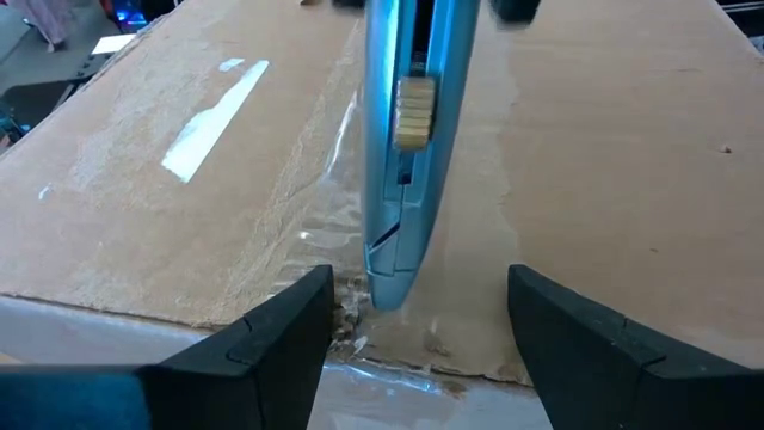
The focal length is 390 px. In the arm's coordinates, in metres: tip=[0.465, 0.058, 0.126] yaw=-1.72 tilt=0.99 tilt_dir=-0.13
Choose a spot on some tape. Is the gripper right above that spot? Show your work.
Tape: pixel (346, 258)
Where the gripper would land: (420, 285)
Error right in the image ≈ -0.022 m
Error up in the image ≈ 0.015 m
Image right, in the arm's axes = (cos(yaw), sin(yaw)) = (cos(-1.72), sin(-1.72)) = (-0.149, -0.989)
Image up, in the arm's axes = (-sin(yaw), cos(yaw)) = (0.989, -0.149)
Move = error right × image right + error up × image up = -0.022 × (-0.149, -0.989) + 0.015 × (0.989, -0.149) = (0.018, 0.020) m
Goal = tip + move = (0.465, 0.058) + (0.018, 0.020) = (0.483, 0.078) m
Distance to move = √(0.018² + 0.020²) = 0.027 m
Lined up (within 0.02 m)? 0.027 ≥ 0.02, so no
